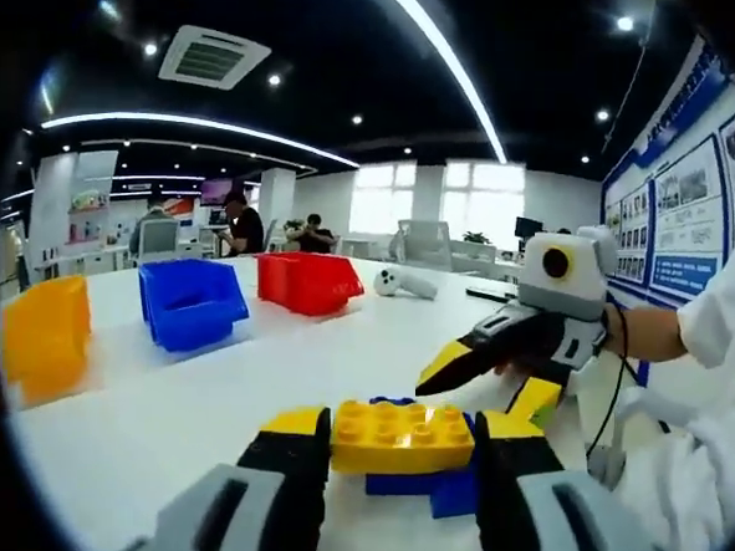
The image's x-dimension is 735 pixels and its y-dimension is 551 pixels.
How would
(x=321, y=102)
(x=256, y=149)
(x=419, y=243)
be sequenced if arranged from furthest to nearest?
(x=256, y=149) → (x=321, y=102) → (x=419, y=243)

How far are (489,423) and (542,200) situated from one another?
505.9 cm

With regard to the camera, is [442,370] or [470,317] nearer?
[442,370]

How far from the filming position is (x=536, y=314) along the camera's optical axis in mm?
179

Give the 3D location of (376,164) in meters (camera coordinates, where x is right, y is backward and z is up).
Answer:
(0.154, -5.561, 2.498)

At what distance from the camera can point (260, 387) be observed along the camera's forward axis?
18.5 cm

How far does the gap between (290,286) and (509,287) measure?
0.68 m

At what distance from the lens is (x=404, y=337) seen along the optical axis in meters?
0.32

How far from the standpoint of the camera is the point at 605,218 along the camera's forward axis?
289.0cm

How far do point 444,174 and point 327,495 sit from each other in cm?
541.4

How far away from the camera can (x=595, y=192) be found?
3212mm

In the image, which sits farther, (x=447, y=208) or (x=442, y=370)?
(x=447, y=208)

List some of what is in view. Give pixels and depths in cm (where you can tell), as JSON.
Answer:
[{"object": "white tabletop", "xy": [200, 396], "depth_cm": 15.7}, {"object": "blue bin", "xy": [193, 304]}, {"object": "red bin", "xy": [306, 280], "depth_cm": 35.8}, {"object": "yellow bin", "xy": [42, 337]}, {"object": "yellow block", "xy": [403, 438], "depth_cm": 9.2}, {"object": "blue block", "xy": [440, 490], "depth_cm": 8.3}]

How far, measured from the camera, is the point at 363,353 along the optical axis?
0.27 metres

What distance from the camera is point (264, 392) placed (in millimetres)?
179

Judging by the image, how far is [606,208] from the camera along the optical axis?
283.7 centimetres

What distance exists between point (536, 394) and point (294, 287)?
335mm

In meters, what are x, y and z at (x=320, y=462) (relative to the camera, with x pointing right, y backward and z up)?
(-0.019, -0.076, -0.066)
